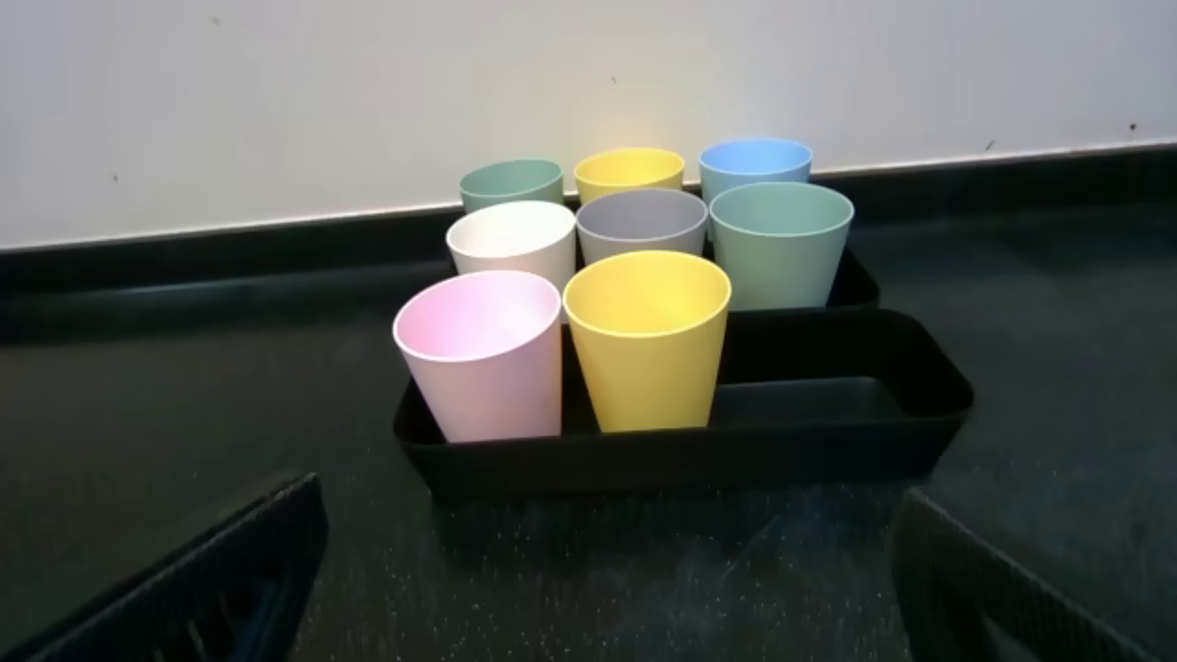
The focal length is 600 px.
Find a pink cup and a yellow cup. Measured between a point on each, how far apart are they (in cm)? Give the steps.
Pink cup: pixel (475, 328), depth: about 30.2 cm
Yellow cup: pixel (648, 296), depth: about 30.1 cm
Offset across the image: about 8.9 cm
Depth offset = 30.2 - 30.1 = 0.1 cm
Straight-line distance = sqrt(offset across the image^2 + depth offset^2) = sqrt(8.9^2 + 0.1^2) = 8.9 cm
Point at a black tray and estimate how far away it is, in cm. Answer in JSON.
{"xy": [843, 396], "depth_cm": 31.7}
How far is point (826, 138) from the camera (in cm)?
44.7
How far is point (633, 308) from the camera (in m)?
0.303
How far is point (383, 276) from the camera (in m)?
0.511
